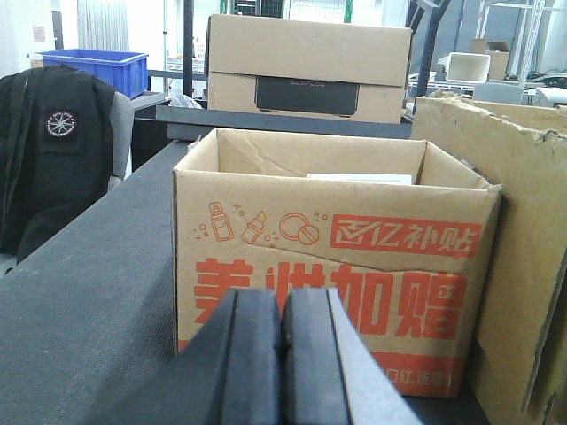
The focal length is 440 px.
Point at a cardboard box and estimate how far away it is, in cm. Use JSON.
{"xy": [402, 250], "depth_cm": 28.7}
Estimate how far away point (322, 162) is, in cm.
44.7
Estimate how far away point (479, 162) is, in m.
0.333
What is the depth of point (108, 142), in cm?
120.2
